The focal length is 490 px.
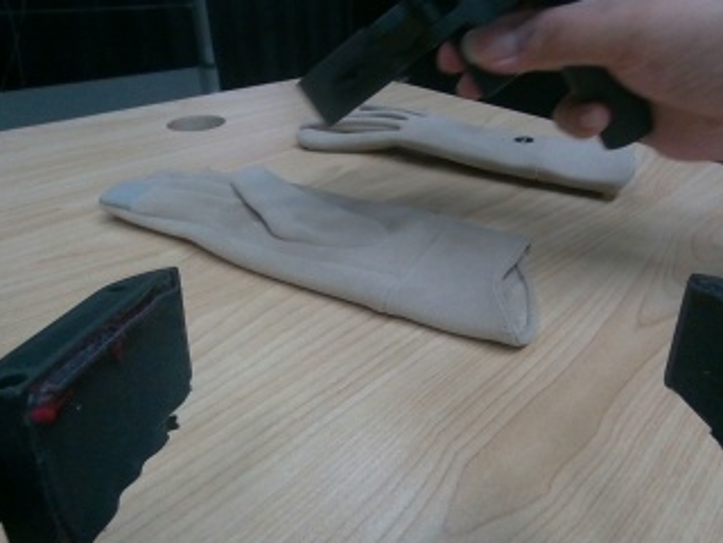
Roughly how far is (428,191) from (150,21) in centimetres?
158.1

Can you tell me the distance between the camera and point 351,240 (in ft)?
0.87

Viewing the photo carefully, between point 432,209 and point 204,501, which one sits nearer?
point 204,501

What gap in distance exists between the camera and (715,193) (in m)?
0.31

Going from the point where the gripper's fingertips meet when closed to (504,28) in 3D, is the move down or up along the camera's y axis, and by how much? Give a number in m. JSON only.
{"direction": "up", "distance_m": 0.101}

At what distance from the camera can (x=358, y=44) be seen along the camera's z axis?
20.5 centimetres

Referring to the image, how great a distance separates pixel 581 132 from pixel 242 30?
1911 mm

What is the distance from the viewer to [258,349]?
0.636ft

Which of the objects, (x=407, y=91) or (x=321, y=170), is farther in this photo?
(x=407, y=91)

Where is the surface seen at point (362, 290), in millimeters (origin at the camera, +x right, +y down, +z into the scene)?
(1, 9, 225)

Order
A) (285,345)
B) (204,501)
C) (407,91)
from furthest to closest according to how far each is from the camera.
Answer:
(407,91) → (285,345) → (204,501)

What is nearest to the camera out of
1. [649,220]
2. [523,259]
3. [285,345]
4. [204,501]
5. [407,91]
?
[204,501]

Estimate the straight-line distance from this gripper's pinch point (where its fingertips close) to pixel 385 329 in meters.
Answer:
0.09

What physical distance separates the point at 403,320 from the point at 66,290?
0.15 m

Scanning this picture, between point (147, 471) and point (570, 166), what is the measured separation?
0.981 feet

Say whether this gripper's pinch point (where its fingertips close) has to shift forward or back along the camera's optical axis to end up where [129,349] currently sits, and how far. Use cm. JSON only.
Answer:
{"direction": "back", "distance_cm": 3.9}

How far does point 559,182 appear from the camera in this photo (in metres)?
0.32

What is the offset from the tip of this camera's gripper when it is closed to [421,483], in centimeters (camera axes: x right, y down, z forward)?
(0.3, 5.5, 3.2)

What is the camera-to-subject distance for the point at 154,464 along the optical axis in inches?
5.94

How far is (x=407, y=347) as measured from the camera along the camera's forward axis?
19.5cm

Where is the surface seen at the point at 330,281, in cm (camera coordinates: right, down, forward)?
(-1.4, 0.5, 23.1)

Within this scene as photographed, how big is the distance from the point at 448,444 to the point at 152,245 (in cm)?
18.7

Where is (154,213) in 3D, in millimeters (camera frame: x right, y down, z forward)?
(-115, -32, 278)

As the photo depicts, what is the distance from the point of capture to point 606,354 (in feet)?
0.62

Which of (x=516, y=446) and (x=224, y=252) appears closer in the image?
(x=516, y=446)

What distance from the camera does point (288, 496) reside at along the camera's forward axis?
14.2 cm

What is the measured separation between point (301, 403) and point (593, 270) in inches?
6.24
